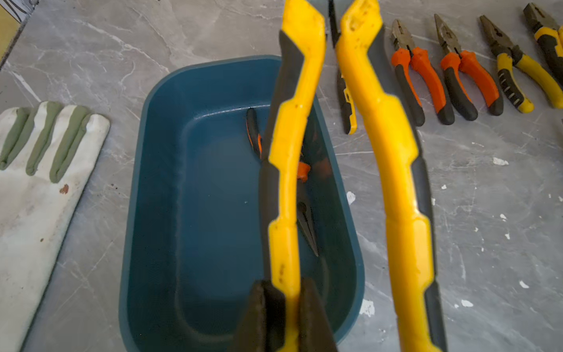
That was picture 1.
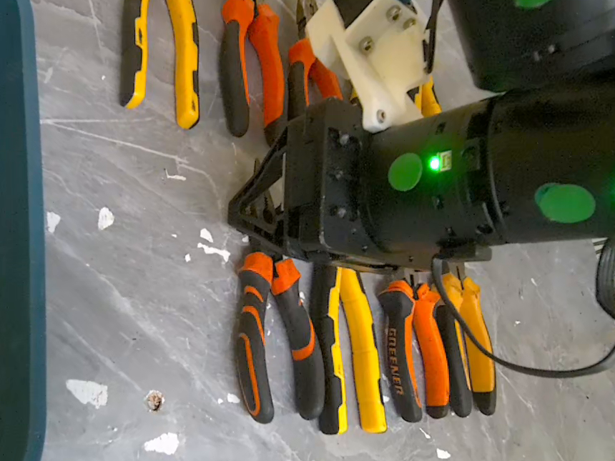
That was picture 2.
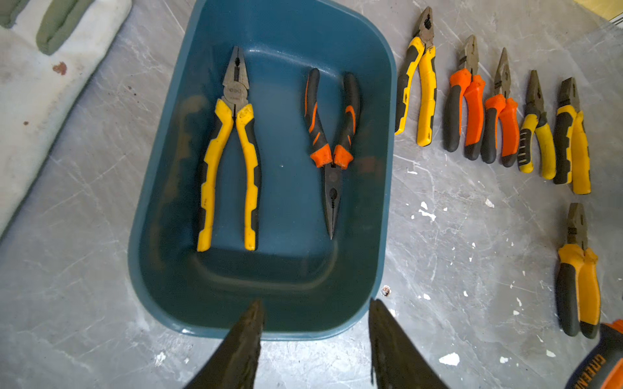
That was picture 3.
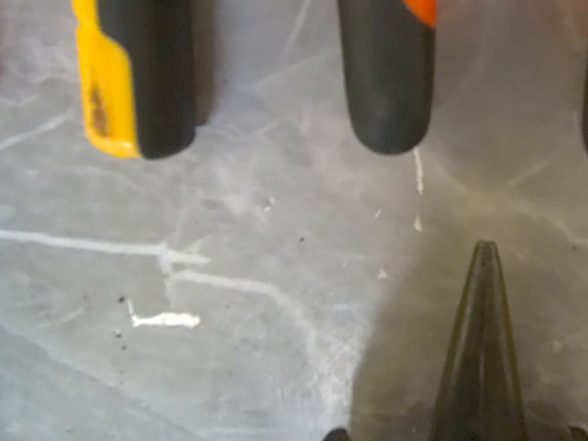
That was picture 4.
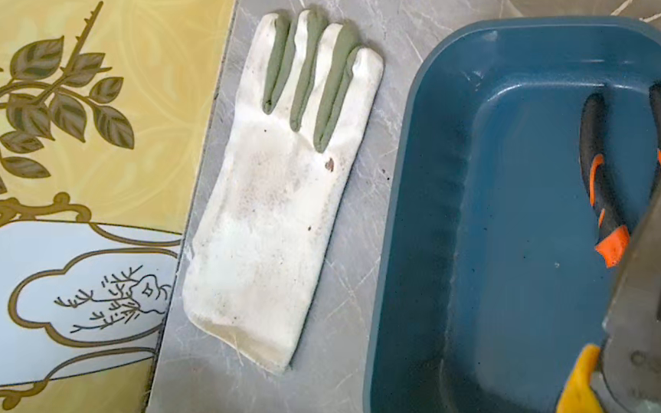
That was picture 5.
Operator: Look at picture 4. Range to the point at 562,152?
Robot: 7.7 centimetres
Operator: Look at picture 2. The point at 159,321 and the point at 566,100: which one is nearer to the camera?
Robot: the point at 566,100
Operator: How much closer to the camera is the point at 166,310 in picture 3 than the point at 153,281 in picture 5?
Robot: 46.8 centimetres
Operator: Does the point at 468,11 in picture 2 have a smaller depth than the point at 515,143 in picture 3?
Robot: yes
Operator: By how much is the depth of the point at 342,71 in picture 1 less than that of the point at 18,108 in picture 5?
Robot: 41.0 centimetres
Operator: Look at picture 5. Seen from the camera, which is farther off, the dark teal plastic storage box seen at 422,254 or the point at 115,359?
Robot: the point at 115,359
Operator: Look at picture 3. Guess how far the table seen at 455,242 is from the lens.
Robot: 25.8 centimetres
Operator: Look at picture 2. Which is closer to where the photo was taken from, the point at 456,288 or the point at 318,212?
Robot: the point at 318,212
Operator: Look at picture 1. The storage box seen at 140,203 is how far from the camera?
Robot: 21.3 centimetres
